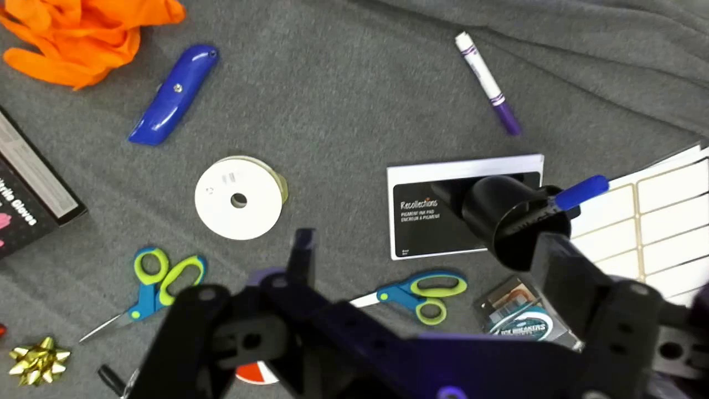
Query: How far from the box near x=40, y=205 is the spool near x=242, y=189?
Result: 203 mm
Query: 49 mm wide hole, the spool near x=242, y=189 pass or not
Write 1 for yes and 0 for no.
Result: 0
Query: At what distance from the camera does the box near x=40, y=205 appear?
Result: 424 mm
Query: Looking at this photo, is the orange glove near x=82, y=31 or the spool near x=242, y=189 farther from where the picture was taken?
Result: the spool
